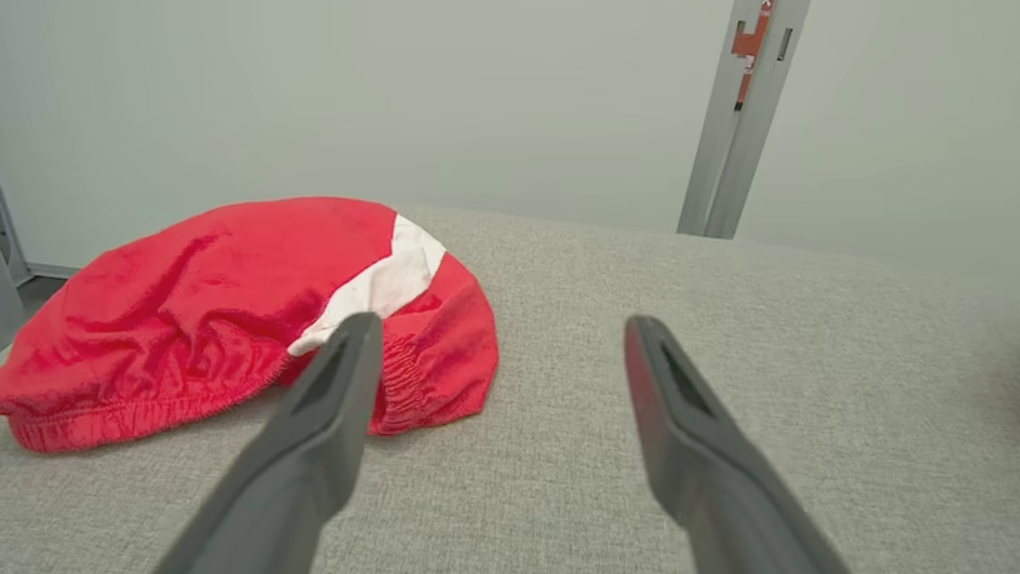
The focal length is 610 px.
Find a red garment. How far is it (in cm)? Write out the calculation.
Location: (159, 342)
Edges: (19, 333), (490, 308)
Apparent size = sqrt((490 - 19)^2 + (333 - 308)^2) = 472 px
True size ≈ 21.8 cm
Distance from the camera = focal length * true size / apparent size = 610 * 21.8 / 472 = 28.2 cm
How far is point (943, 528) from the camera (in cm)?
24.0
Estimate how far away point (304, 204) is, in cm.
35.6
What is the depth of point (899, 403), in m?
0.302
